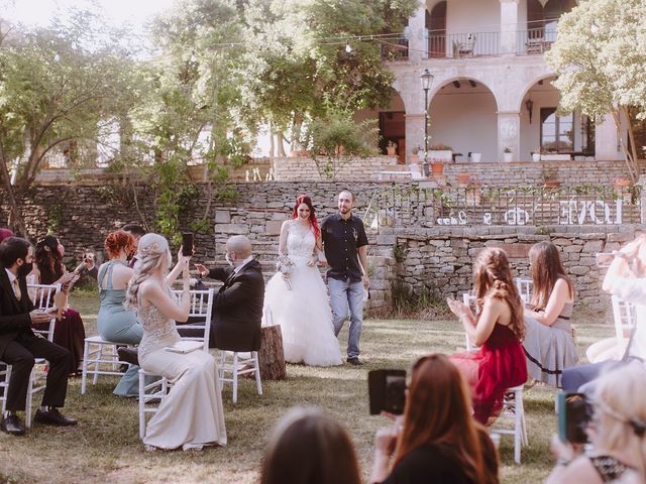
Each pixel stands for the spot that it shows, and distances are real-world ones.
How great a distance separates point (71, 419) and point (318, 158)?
16630mm

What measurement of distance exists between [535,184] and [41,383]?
17.9 m

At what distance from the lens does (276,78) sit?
891 inches

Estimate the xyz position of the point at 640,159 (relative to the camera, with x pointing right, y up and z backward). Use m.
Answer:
(10.16, 2.63, -23.86)

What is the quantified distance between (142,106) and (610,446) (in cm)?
1833

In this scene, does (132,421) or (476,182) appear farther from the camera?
(476,182)

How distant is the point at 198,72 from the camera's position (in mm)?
24094

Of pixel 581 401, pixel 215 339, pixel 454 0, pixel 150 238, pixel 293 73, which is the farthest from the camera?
pixel 454 0

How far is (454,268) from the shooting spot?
561 inches

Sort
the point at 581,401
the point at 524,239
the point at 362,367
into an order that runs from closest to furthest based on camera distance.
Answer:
the point at 581,401
the point at 362,367
the point at 524,239

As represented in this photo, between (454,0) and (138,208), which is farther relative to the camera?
(454,0)

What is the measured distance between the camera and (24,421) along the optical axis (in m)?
5.61

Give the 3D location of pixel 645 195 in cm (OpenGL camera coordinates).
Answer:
(627, 91, -1451)

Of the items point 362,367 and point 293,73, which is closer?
point 362,367

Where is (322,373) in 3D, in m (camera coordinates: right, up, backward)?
(-0.01, -1.33, -7.51)

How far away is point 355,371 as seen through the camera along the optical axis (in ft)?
24.9

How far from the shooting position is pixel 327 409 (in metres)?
5.95

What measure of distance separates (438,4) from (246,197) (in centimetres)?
1217

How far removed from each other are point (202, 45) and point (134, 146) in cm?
518

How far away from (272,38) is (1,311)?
18881 mm

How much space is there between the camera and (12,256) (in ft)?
18.0

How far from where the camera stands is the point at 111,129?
1981 cm

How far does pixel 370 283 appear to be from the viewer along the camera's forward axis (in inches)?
515
